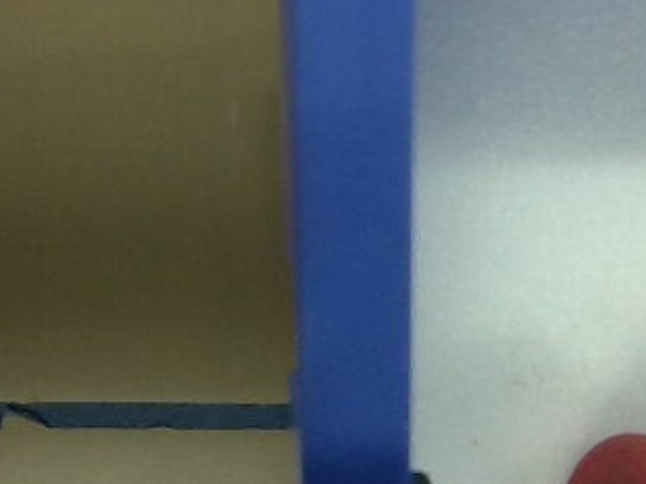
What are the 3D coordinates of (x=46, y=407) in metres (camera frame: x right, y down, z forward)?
(-0.097, 0.058, 0.353)

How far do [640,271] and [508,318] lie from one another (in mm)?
36

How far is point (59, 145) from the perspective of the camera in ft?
1.07

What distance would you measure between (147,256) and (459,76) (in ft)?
0.47

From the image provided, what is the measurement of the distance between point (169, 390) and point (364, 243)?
266 millimetres

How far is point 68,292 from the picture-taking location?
34.1 cm

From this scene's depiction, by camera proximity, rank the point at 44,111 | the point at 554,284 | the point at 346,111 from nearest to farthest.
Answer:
1. the point at 346,111
2. the point at 554,284
3. the point at 44,111

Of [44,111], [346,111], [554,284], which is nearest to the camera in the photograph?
[346,111]

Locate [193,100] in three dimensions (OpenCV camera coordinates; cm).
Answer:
(-4.2, -4.6, 32.3)

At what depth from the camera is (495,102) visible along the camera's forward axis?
24.2 centimetres

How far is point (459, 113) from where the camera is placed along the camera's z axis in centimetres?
24.2

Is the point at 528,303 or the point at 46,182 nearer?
the point at 528,303

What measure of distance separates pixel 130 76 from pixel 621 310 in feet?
0.55

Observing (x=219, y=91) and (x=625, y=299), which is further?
(x=219, y=91)

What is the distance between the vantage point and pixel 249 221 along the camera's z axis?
33.6 cm

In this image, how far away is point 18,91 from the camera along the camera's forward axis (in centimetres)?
32.0

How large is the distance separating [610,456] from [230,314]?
0.446 feet

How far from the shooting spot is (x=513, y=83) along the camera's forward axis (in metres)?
0.24

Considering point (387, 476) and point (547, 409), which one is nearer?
point (387, 476)

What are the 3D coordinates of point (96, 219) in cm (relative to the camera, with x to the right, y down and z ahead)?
(-7.6, -0.8, 33.3)

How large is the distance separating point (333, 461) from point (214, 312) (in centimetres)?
24.0

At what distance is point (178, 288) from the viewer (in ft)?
1.12

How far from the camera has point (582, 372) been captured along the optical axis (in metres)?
0.27
